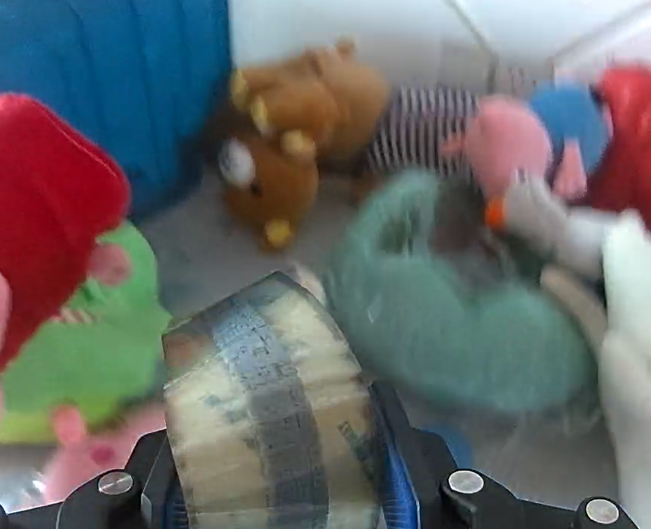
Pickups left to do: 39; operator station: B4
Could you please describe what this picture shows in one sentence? A gripper holds a rounded, translucent item with printed markings in front of a blurry group of plush toys in red, green, brown, pink and other colours.
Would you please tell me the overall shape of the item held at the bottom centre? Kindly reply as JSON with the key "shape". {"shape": "cylindrical"}
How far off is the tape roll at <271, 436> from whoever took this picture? Around 9.0cm
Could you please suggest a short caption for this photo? Gripper among colourful soft toys
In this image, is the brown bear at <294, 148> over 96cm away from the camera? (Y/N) N
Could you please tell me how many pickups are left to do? 39 pickups
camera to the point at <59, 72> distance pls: Around 31.4cm
